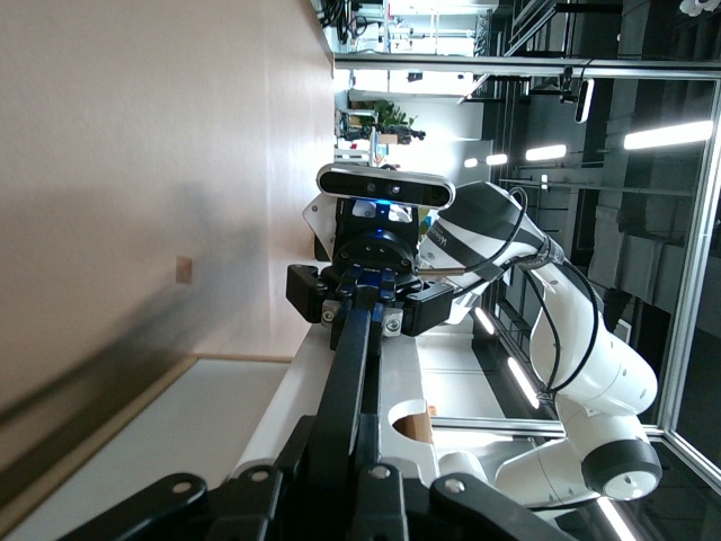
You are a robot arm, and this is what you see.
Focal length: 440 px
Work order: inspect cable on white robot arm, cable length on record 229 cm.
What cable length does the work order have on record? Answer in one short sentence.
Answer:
The work order records a cable length of 229 cm.
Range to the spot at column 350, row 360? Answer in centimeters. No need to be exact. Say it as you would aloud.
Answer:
Seventeen centimetres
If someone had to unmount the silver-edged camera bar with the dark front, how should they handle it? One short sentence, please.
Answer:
Hold it by its outer casing, keep fingers off the dark front, and ease any cable free without tugging.
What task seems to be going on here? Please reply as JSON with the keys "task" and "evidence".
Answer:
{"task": "unclear; possibly robot setup or testing, with no object being gripped in view", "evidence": "a white robot arm carrying a camera bar stands beside a wood-toned surface inside a metal frame"}
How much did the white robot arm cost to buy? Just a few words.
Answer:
Can't tell from the photo.
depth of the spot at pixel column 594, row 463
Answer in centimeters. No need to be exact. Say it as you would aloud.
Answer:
Sixty-one centimetres
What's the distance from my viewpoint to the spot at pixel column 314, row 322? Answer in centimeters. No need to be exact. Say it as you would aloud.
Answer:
Twenty-eight centimetres
